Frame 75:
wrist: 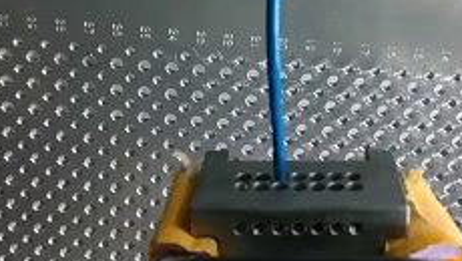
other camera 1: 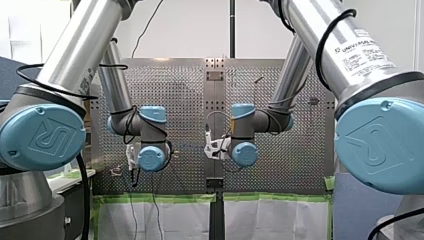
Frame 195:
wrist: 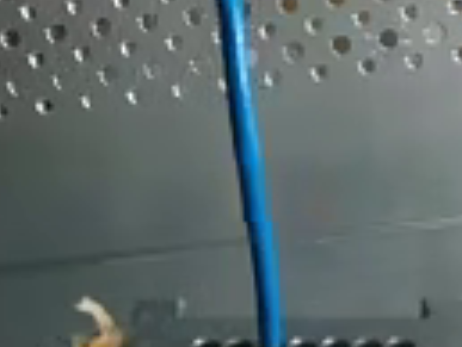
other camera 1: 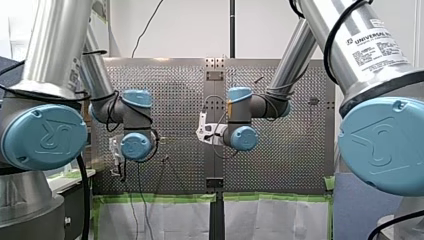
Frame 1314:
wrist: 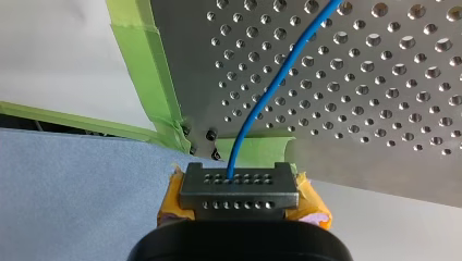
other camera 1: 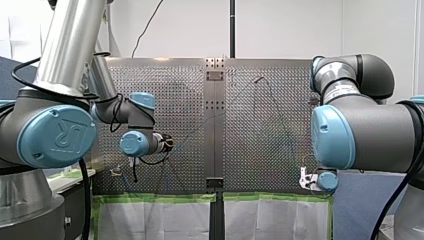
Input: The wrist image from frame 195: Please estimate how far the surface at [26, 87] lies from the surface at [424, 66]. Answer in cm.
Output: 17.1 cm
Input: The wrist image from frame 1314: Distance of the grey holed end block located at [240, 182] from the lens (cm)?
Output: 11.8 cm
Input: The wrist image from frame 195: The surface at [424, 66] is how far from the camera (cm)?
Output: 45.3 cm
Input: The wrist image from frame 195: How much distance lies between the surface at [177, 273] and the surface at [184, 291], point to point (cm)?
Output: 0.9 cm
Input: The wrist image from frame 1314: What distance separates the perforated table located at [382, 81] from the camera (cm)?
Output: 23.5 cm
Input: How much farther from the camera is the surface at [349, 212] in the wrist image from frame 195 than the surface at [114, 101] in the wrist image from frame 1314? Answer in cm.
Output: 10.8 cm
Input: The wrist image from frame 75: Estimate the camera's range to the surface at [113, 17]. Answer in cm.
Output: 44.0 cm
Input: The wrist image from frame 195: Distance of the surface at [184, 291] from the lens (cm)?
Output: 47.3 cm
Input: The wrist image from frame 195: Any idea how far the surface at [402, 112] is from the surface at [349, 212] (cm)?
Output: 4.9 cm
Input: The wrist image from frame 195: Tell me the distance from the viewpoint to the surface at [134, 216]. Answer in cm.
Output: 47.2 cm
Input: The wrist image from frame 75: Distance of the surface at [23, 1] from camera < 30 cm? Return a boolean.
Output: False
